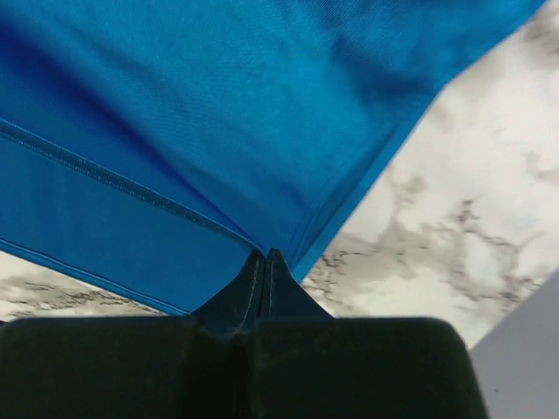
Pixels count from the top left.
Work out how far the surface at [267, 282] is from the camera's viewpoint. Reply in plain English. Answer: Depth: 103 mm.
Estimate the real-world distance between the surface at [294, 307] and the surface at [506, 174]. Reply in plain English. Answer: Close to 161 mm.
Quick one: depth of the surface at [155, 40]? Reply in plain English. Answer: Its depth is about 145 mm.
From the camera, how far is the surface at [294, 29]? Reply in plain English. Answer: Its depth is about 147 mm.
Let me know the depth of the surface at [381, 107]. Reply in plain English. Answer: It's roughly 168 mm from the lens.
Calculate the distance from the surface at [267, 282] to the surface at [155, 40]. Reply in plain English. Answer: They're about 114 mm apart.
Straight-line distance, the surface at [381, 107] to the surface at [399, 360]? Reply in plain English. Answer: Best guess: 156 mm.
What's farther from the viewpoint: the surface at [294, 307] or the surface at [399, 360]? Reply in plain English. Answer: The more distant is the surface at [294, 307].
